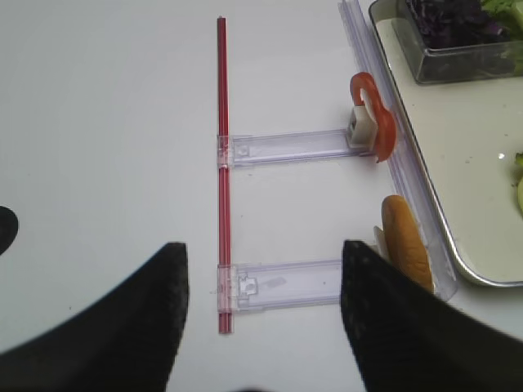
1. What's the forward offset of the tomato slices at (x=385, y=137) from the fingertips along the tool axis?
The tomato slices at (x=385, y=137) is 23.3 cm ahead.
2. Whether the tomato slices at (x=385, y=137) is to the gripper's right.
Yep
